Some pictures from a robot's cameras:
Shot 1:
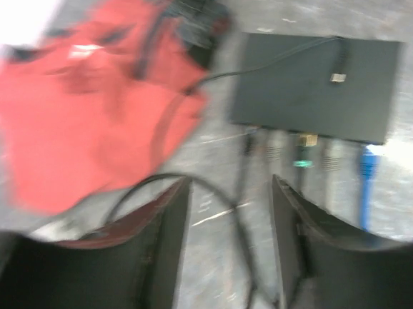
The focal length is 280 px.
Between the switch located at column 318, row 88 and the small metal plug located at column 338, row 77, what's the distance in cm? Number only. 2.2
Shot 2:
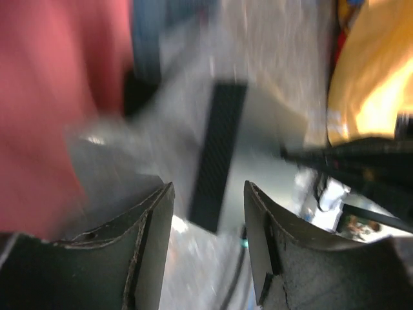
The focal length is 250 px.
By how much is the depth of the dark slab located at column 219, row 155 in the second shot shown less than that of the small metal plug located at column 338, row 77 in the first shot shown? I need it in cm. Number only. 11.1
